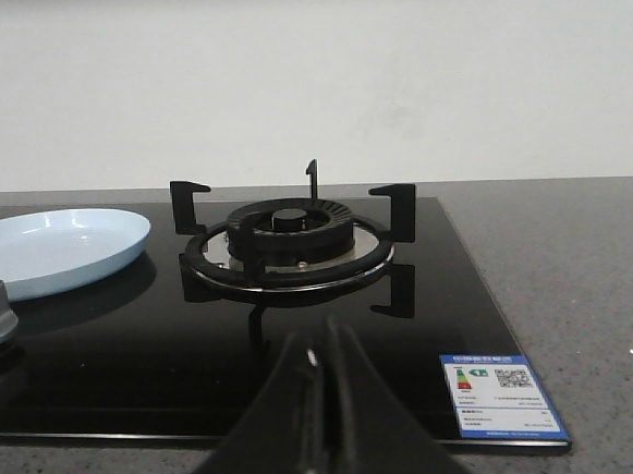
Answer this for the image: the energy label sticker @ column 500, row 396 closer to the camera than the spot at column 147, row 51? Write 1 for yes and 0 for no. 1
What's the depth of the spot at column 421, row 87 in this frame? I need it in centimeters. That's 68.4cm.
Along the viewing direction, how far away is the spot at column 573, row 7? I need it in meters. Estimated at 0.643m.
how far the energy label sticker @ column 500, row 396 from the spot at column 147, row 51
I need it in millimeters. Around 610mm, point to point.
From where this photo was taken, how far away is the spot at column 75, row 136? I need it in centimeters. Depth: 73.3cm.
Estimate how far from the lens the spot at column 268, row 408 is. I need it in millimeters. 83mm from the camera.
